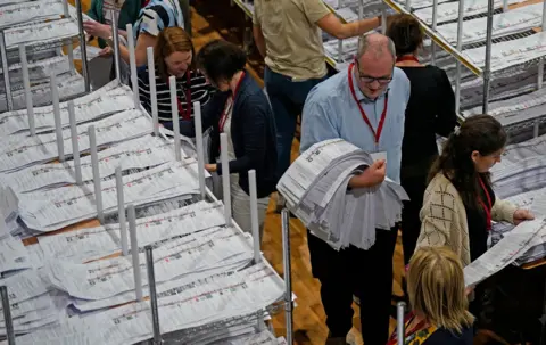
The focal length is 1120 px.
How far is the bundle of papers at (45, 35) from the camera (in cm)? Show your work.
Edge pixels: (4, 39), (78, 26)
Physical span ~ 33.5 cm
Span in pixels = sqrt((78 - 4)**2 + (39 - 26)**2) = 75 px
Depth = focal length * physical span / span in pixels = 1120 * 33.5 / 75 = 500.3 cm
